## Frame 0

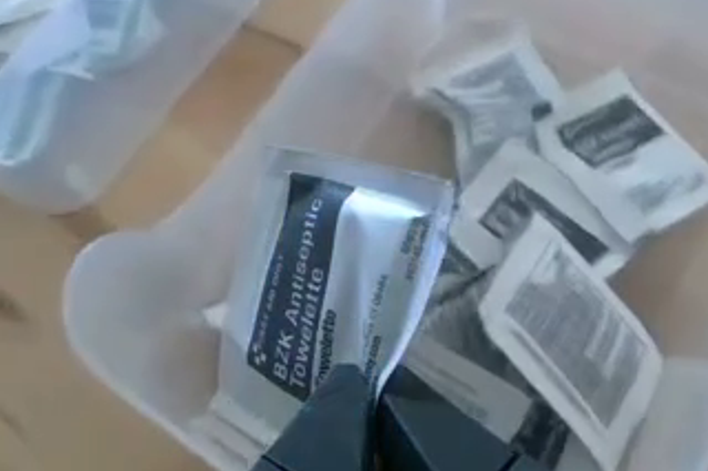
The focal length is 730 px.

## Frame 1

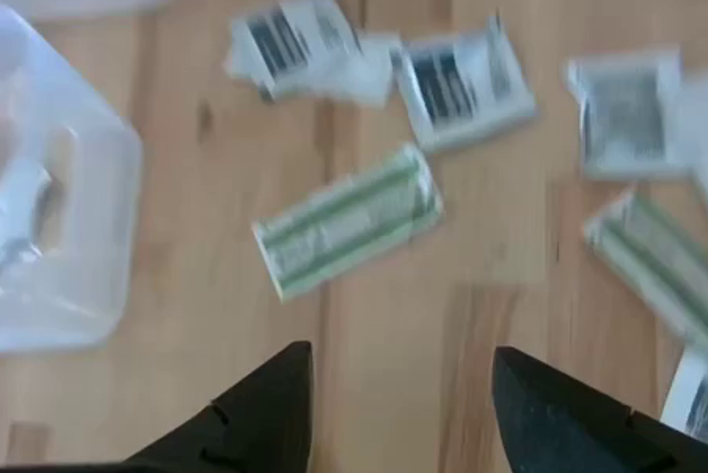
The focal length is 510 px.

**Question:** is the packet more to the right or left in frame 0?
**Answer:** right

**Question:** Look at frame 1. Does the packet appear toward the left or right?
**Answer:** right

